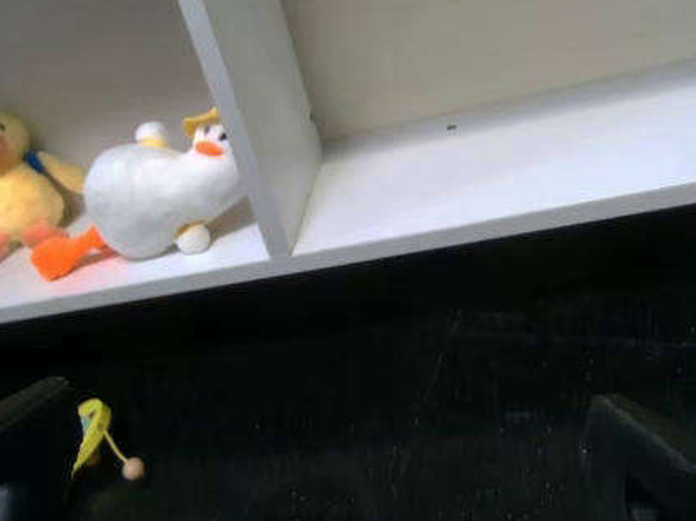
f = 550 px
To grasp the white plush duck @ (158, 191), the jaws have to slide left.
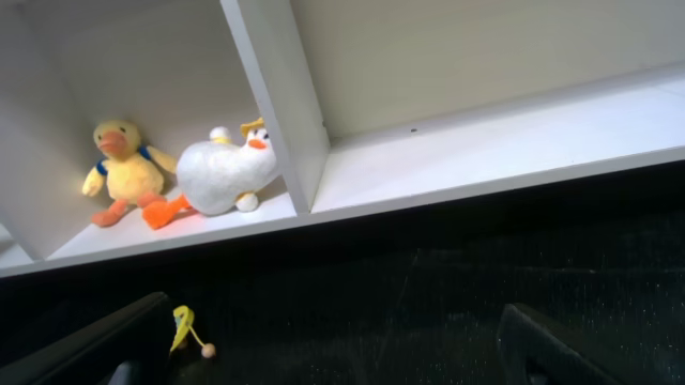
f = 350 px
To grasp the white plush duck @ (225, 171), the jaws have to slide left.
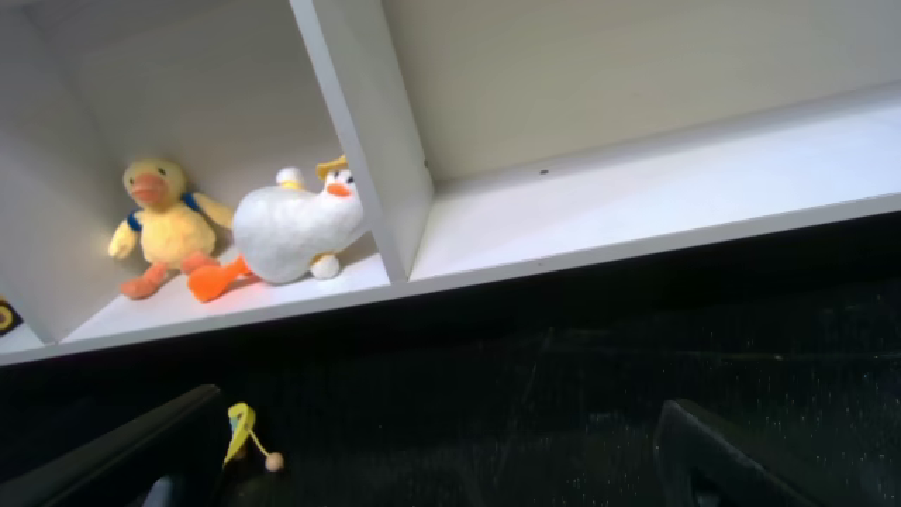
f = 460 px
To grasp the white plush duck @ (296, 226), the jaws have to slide left.
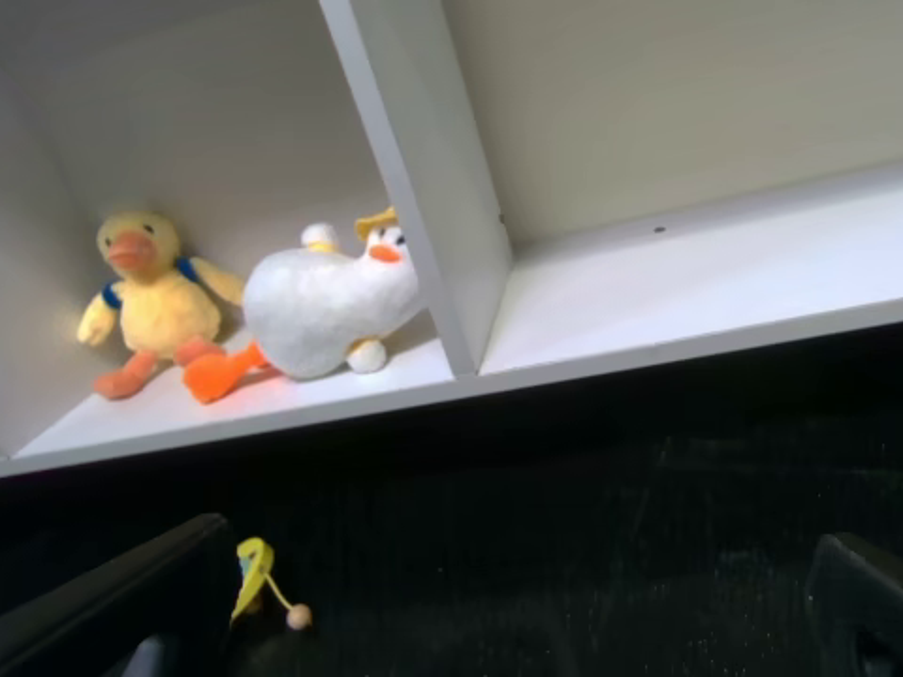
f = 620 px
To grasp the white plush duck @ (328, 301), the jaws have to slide left.
